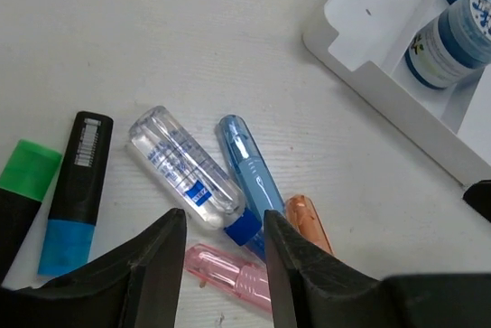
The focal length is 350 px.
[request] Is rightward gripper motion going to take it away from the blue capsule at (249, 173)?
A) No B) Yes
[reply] A)
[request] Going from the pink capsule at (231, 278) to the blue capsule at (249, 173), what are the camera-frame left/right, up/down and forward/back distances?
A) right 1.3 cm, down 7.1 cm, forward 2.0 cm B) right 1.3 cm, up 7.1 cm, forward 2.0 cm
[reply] B)
